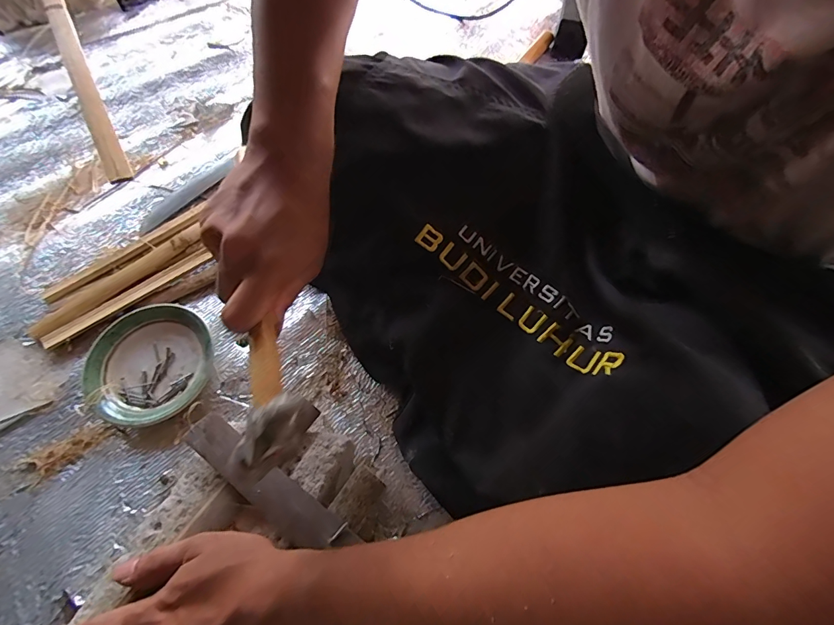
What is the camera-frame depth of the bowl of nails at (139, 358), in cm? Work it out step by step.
Edge pixels: (82, 370), (214, 369)
Actual size across the line of sight ≈ 14.4 cm
Size in the image = √((214 - 82)² + (370 - 369)²) = 132 px
Focal length ≈ 400 px
Distance from the camera = focal length · actual size / size in the image = 400 · 14.4 / 132 = 43.6 cm
